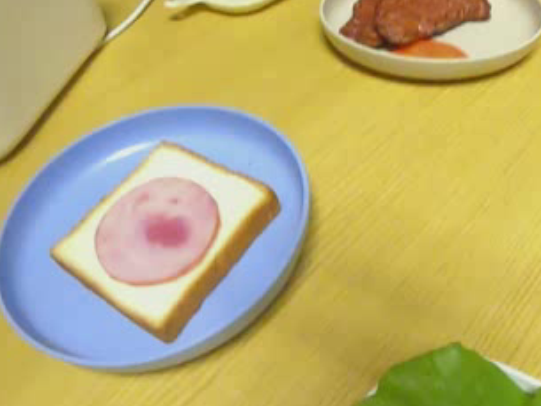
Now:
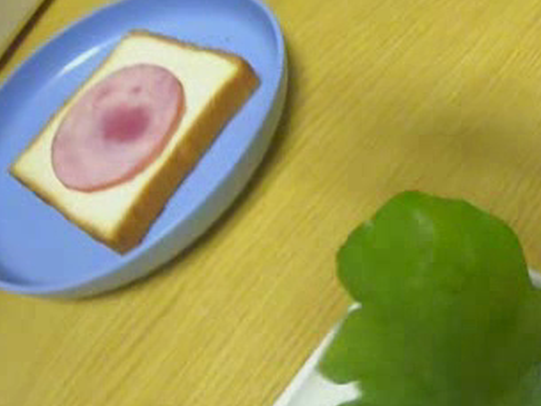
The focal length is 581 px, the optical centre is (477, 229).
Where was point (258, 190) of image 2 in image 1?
[279, 300]
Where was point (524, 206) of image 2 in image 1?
[486, 336]
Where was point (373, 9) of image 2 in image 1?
[372, 150]
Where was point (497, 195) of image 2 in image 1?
[470, 318]
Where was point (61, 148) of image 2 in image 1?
[104, 241]
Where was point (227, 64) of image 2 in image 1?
[256, 191]
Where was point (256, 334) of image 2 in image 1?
out of view
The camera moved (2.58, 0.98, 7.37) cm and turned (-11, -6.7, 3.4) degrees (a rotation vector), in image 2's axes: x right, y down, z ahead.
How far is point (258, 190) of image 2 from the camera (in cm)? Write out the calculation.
Match in image 1: (279, 300)
Lens distortion: too large to triangulate
Estimated depth ≈ 24.4 cm
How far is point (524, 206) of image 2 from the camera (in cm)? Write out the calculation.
Match in image 1: (486, 336)
Lens distortion: too large to triangulate
Estimated depth ≈ 23.3 cm
